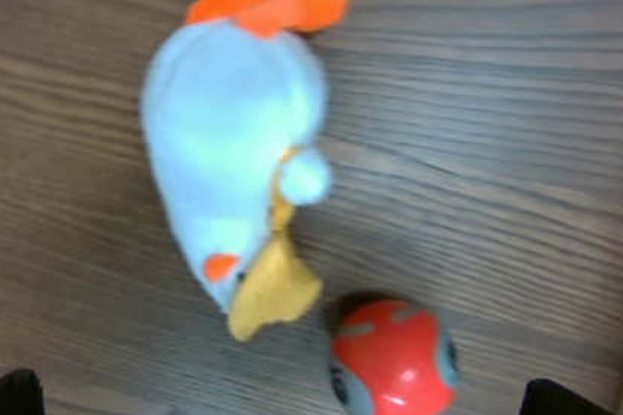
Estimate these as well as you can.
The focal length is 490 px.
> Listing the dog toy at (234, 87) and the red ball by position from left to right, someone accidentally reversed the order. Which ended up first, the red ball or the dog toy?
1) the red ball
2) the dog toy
1
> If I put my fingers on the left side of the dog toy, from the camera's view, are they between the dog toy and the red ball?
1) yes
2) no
2
